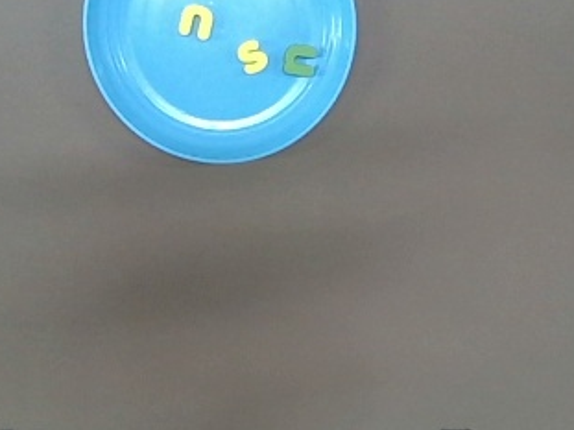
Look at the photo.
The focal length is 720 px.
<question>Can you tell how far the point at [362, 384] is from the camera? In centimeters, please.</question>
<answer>63.7 centimeters</answer>
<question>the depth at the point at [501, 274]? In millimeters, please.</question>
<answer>621 millimeters</answer>
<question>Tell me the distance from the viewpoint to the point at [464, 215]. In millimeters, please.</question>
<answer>602 millimeters</answer>
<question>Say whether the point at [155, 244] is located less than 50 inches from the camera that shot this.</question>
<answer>yep</answer>
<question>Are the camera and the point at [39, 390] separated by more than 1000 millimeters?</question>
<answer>nope</answer>
